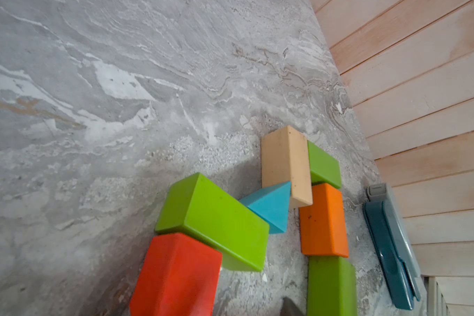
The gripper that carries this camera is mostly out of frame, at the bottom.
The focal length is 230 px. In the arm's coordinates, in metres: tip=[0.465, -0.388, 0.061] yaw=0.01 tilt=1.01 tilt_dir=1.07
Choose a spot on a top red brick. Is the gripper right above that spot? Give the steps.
Top red brick: pixel (174, 289)
Spot straight below the gripper: (197, 307)
Error right in the picture: about -0.012 m
Error up in the picture: about 0.007 m
Picture right, in the arm's axes = (cos(yaw), sin(yaw)) = (cos(0.01), sin(0.01)) = (1.000, 0.010)
Picture up, in the arm's axes = (-sin(yaw), cos(yaw)) = (-0.010, 1.000)
Move = error right * picture right + error up * picture up = -0.012 * (1.000, 0.010) + 0.007 * (-0.010, 1.000) = (-0.012, 0.007) m
Target = tip + move = (0.465, -0.388) + (-0.012, 0.007) = (0.453, -0.381) m
Length of the move = sqrt((-0.012)^2 + 0.007^2) = 0.014 m
Lined up (within 0.02 m)? 0.014 < 0.02, so yes
